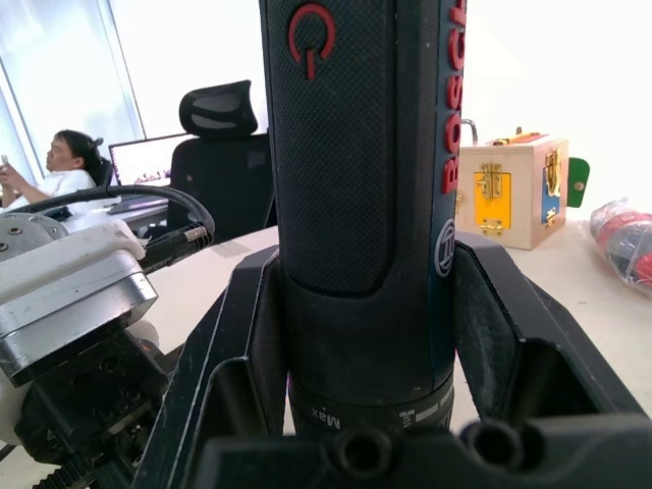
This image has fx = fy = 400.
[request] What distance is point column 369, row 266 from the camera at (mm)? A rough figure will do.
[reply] About 71 millimetres.
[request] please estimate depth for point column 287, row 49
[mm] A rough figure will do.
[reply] About 64 millimetres.
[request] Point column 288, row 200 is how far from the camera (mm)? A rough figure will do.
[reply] About 74 millimetres.
